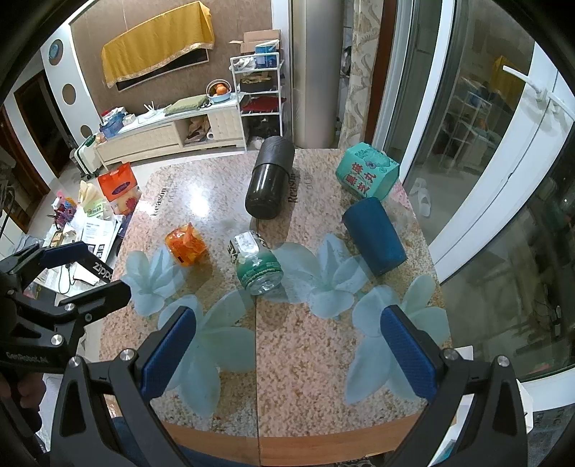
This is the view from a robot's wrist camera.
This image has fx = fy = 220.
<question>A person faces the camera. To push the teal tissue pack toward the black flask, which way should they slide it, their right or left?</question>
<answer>right</answer>
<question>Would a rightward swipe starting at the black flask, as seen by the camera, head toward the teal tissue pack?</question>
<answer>yes</answer>
